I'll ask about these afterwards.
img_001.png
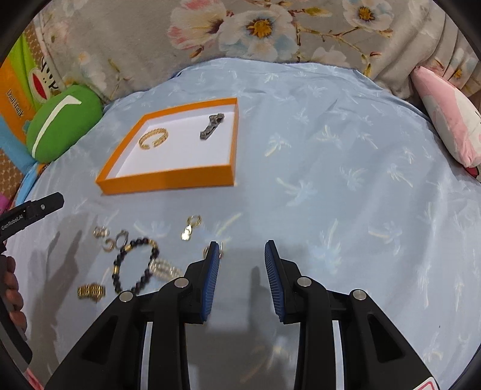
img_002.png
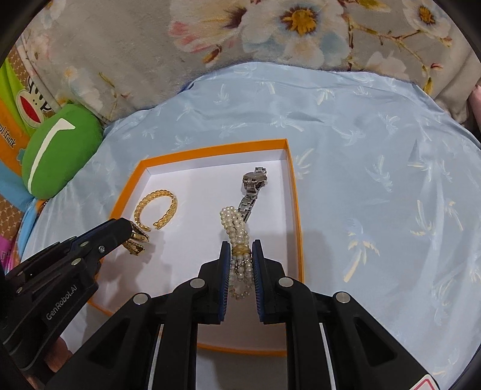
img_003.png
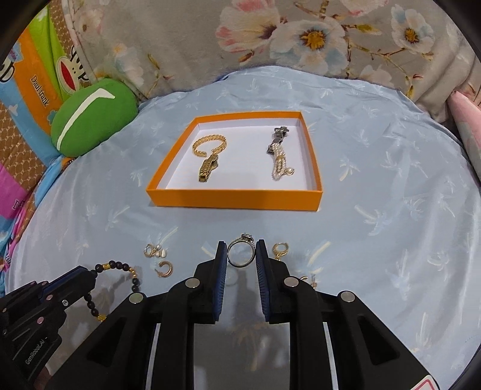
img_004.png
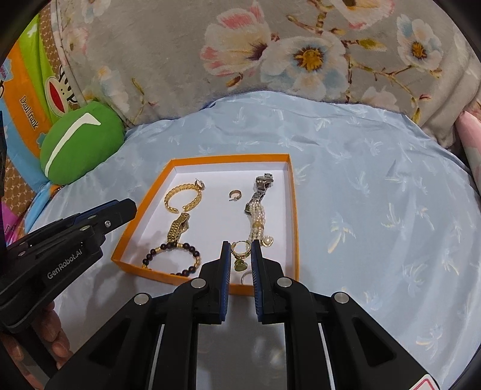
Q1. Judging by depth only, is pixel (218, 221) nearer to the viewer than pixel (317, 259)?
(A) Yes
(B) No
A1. B

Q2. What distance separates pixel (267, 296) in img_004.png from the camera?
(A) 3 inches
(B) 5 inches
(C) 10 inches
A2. A

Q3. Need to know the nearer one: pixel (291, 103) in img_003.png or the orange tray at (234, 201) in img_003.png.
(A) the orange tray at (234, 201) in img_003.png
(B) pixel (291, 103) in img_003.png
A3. A

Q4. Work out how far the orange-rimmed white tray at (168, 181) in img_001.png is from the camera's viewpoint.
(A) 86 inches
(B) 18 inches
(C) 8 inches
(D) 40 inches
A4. C

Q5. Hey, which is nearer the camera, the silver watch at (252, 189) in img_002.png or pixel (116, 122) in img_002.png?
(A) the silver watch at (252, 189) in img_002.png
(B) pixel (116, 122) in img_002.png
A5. A

